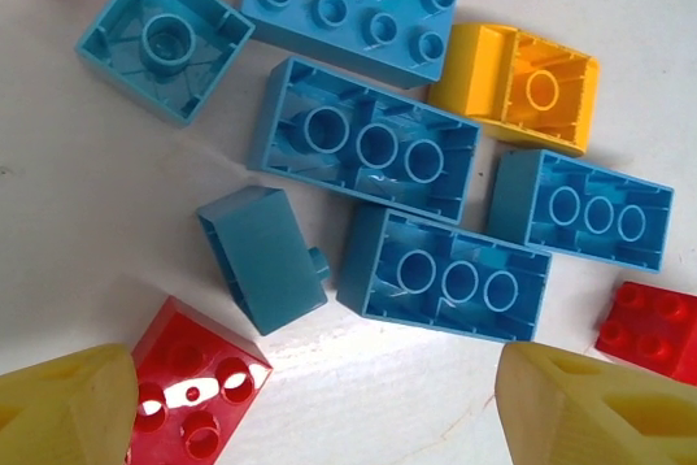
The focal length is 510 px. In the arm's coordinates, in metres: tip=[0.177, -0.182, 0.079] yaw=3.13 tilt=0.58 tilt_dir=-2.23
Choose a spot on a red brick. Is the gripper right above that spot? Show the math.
Red brick: at (183, 402)
Where the gripper would land: (263, 322)
Gap right in the picture ≈ -0.018 m
Gap up in the picture ≈ -0.022 m
Picture right, in the arm's axes = (cos(yaw), sin(yaw)) = (cos(3.13), sin(3.13)) = (-1.000, 0.012)
Picture up, in the arm's axes = (-sin(yaw), cos(yaw)) = (-0.012, -1.000)
Move = gap right × picture right + gap up × picture up = -0.018 × (-1.000, 0.012) + (-0.022) × (-0.012, -1.000) = (0.018, 0.022) m
New position = tip + move = (0.177, -0.182) + (0.018, 0.022) = (0.195, -0.160) m
Length of the move = √(0.018² + 0.022²) = 0.028 m
Lined up (within 0.02 m)? 0.028 ≥ 0.02, so no
